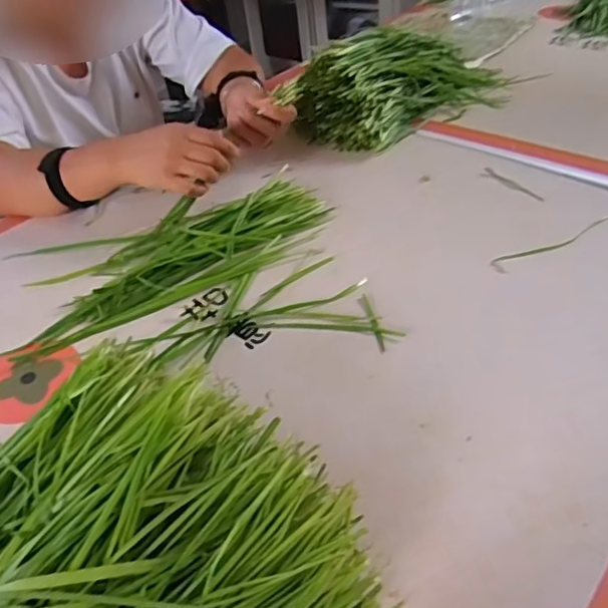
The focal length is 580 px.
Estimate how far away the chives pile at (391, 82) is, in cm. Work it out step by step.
Opposite edges: (312, 141), (491, 70)
Actual size ≈ 27.6 cm
Size in pixels = √((491 - 312)² + (141 - 70)²) = 193 px
Distance = focal length × actual size / size in pixels = 580 × 27.6 / 193 = 82.9 cm
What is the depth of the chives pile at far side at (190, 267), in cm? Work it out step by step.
Opposite edges: (47, 329), (325, 221)
Actual size ≈ 33.0 cm
Size in pixels = √((325 - 47)² + (329 - 221)²) = 298 px
Distance = focal length × actual size / size in pixels = 580 × 33.0 / 298 = 64.2 cm
